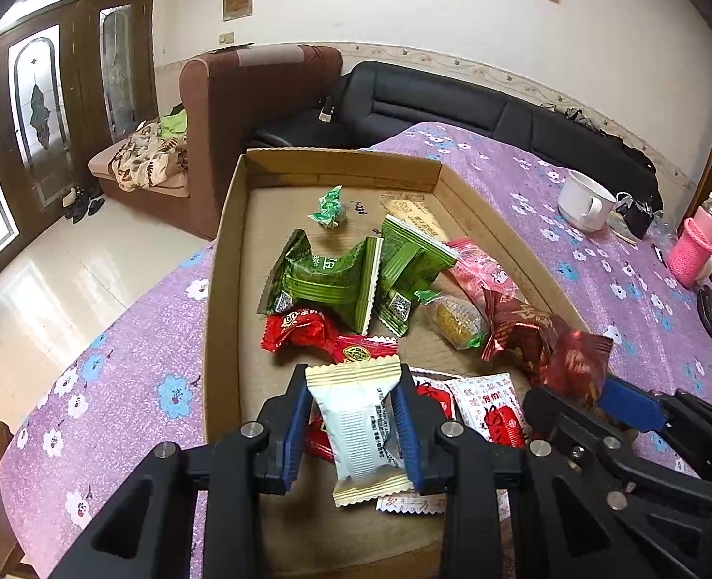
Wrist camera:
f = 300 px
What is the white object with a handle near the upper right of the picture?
A white cup

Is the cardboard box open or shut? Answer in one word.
Open

Please compare the packet at (542, 343) and pixel (451, 254) and say which is nearer to the camera. Tell me briefly.
The packet at (542, 343) is in front.

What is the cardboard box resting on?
The cardboard box is resting on a table covered with a purple floral cloth.

What's the depth of pixel (260, 96) in this frame? Tell me briefly.
That's 41.6 in.

